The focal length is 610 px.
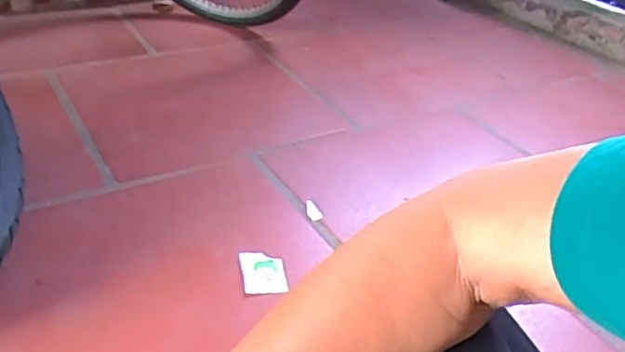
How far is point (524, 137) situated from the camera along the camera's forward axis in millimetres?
1407

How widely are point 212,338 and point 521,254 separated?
0.577 meters

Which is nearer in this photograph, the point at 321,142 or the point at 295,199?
the point at 295,199

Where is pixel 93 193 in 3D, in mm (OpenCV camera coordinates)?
(-359, 28, 1003)

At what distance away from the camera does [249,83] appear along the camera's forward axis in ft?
4.370

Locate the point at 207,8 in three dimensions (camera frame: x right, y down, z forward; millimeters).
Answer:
(-270, -431, 1583)

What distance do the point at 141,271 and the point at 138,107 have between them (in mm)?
468

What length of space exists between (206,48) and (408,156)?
1.897 feet

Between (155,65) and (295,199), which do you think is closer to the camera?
(295,199)

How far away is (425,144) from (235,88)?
420mm

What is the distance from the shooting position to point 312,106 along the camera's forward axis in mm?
1300

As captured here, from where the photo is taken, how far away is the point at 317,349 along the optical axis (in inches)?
10.86

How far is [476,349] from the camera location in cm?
32.6

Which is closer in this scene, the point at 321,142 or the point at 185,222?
the point at 185,222

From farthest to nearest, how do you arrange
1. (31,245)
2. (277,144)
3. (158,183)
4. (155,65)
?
(155,65) > (277,144) > (158,183) > (31,245)

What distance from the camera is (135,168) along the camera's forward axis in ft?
3.589

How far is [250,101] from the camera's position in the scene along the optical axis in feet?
4.229

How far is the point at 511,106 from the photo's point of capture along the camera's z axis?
4.916ft

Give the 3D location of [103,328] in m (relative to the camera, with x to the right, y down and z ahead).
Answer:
(-0.262, 0.191, 0.770)

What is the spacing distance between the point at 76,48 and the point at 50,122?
1.270 feet

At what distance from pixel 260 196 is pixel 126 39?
25.80 inches

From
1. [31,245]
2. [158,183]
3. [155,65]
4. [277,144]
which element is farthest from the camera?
[155,65]

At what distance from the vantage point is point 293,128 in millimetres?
1217
